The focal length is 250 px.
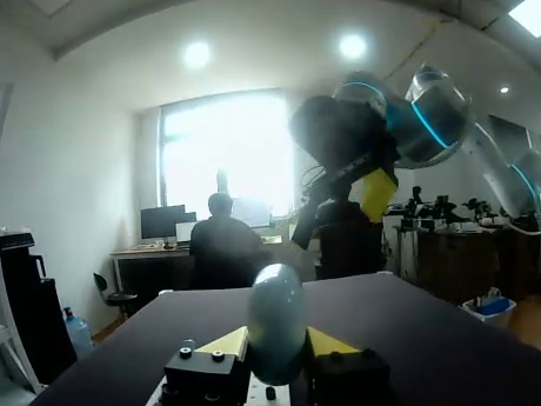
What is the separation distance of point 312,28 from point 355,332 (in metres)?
2.261

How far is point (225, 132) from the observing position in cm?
280.7

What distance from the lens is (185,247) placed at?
2.095m

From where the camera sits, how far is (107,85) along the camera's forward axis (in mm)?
2036

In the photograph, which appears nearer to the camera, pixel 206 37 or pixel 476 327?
pixel 476 327

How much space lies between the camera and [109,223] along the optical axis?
211.4 cm

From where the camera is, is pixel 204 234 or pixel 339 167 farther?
pixel 204 234

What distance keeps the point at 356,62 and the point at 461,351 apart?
2.722m

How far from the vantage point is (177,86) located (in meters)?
2.486

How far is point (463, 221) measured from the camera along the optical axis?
5.722 feet

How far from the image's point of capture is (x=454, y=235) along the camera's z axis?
52.53 inches

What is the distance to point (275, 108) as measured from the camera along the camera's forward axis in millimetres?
2792

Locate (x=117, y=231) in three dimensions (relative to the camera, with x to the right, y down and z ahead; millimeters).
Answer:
(-1599, 244, 2213)

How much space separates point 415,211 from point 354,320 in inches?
68.50

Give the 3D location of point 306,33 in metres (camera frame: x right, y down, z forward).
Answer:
(0.304, -1.536, 1.828)

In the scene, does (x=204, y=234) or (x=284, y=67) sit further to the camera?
(x=284, y=67)

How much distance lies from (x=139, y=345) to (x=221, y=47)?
2.377 meters

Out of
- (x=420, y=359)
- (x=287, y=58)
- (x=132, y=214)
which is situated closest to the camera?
(x=420, y=359)

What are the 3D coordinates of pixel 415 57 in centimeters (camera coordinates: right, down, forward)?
(146.9, -158.5, 192.5)

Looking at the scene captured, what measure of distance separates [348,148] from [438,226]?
1.849 meters

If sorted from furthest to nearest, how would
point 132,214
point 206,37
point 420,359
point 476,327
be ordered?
1. point 132,214
2. point 206,37
3. point 476,327
4. point 420,359

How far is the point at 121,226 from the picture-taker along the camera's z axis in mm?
2308

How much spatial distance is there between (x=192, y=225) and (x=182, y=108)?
158.3 centimetres
